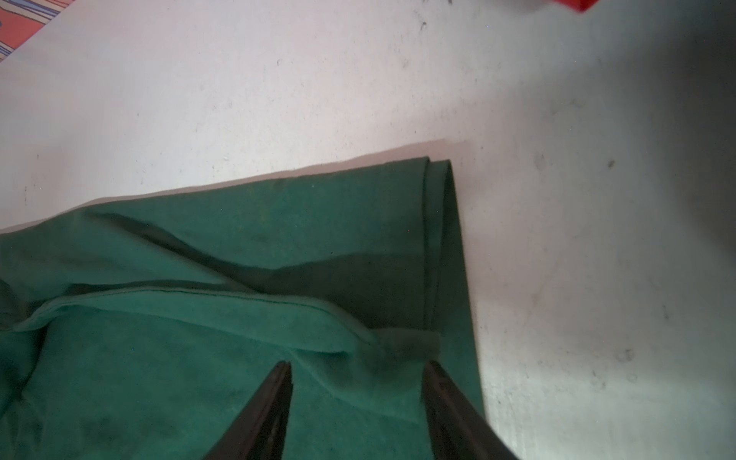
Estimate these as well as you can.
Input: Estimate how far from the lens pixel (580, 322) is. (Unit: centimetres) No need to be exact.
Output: 11 centimetres
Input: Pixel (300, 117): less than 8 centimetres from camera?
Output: nope
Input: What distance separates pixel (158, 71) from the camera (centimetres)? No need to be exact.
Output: 24 centimetres
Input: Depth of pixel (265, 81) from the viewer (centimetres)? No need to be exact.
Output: 19 centimetres
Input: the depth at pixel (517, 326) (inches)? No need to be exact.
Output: 5 inches
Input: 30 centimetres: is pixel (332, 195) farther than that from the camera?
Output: nope
